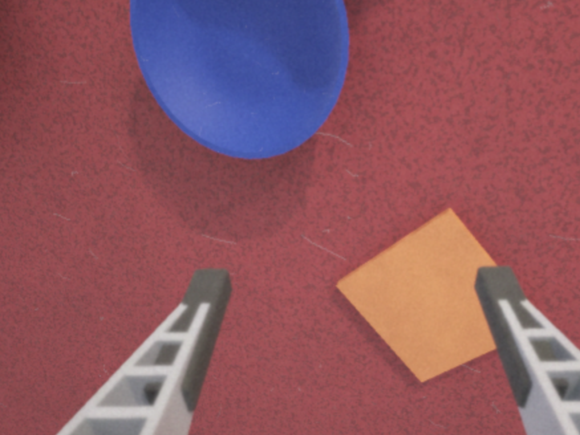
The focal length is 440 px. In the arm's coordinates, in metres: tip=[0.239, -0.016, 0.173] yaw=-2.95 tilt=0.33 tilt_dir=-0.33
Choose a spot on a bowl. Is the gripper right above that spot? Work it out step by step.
Bowl: pixel (239, 28)
Going straight down, the gripper lands at: (412, 164)
Offset right in the picture ≈ -0.084 m
Offset up in the picture ≈ 0.060 m
Picture right, in the arm's axes = (cos(yaw), sin(yaw)) = (cos(-2.95), sin(-2.95)) = (-0.982, -0.190)
Picture up, in the arm's axes = (-sin(yaw), cos(yaw)) = (0.190, -0.982)
Move = offset right × picture right + offset up × picture up = -0.084 × (-0.982, -0.190) + 0.060 × (0.190, -0.982) = (0.094, -0.043) m
New position = tip + move = (0.239, -0.016) + (0.094, -0.043) = (0.333, -0.059) m
Length of the move = √(0.094² + (-0.043)²) = 0.103 m
Lined up (within 0.02 m)? 0.103 ≥ 0.02, so no
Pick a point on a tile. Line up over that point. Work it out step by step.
Tile: pixel (426, 296)
Going straight down, the gripper lands at: (412, 164)
Offset right in the picture ≈ 0.011 m
Offset up in the picture ≈ -0.070 m
Picture right, in the arm's axes = (cos(yaw), sin(yaw)) = (cos(-2.95), sin(-2.95)) = (-0.982, -0.190)
Picture up, in the arm's axes = (-sin(yaw), cos(yaw)) = (0.190, -0.982)
Move = offset right × picture right + offset up × picture up = 0.011 × (-0.982, -0.190) + (-0.070) × (0.190, -0.982) = (-0.024, 0.067) m
New position = tip + move = (0.239, -0.016) + (-0.024, 0.067) = (0.215, 0.051) m
Length of the move = √((-0.024)² + 0.067²) = 0.071 m
Lined up already (within 0.02 m)? 0.071 ≥ 0.02, so no
